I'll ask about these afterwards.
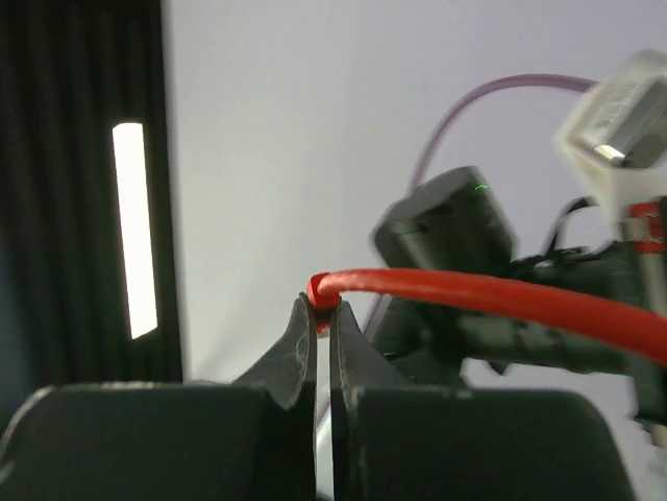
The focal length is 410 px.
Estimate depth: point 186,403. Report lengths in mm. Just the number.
34

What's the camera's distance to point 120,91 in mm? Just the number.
836

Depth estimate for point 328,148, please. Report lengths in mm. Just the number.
682

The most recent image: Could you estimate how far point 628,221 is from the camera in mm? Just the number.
159

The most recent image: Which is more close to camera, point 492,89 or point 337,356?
point 337,356

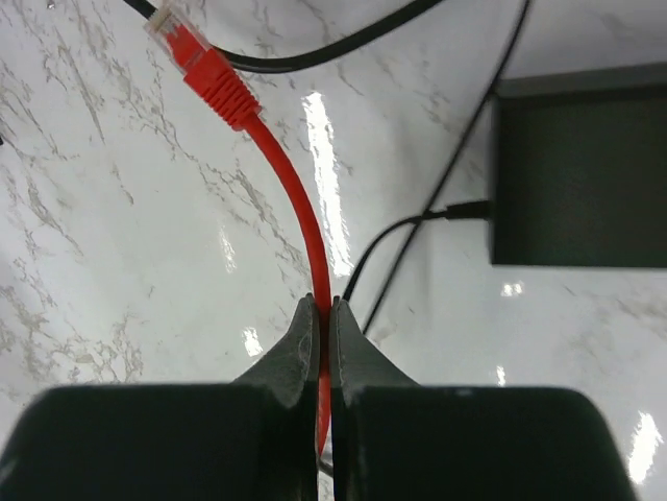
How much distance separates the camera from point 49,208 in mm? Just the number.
247

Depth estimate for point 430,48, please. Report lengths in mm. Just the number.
146

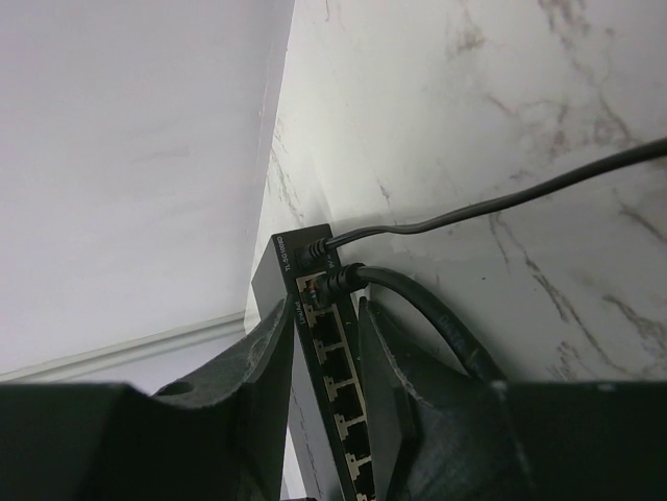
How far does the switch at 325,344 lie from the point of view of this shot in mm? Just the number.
163

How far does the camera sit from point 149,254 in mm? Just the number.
369

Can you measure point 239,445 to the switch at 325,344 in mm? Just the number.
101

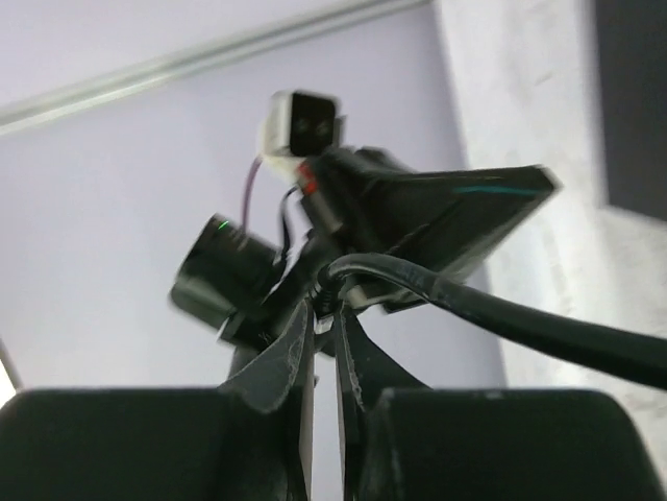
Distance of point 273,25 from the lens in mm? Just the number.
597

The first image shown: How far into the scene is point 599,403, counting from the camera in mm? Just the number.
648

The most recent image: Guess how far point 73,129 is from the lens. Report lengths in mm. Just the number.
678

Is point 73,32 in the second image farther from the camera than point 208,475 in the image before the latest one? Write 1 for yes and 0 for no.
1

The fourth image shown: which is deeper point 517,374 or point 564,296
point 517,374

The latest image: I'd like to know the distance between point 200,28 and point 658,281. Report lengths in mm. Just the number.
638

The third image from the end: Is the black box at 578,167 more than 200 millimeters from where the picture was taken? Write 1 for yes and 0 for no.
0

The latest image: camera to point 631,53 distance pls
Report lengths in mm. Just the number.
173

